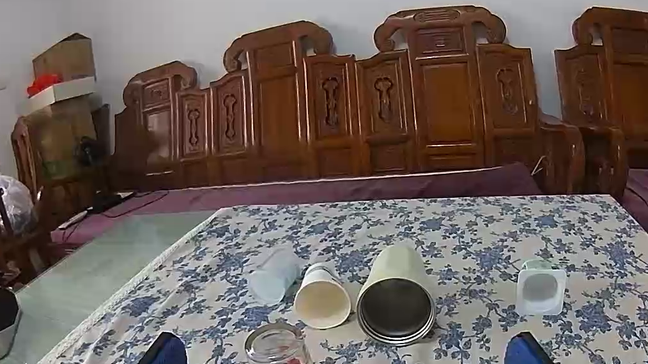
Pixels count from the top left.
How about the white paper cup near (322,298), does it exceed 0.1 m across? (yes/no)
No.
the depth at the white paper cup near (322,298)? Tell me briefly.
Somewhere near 0.500 m.
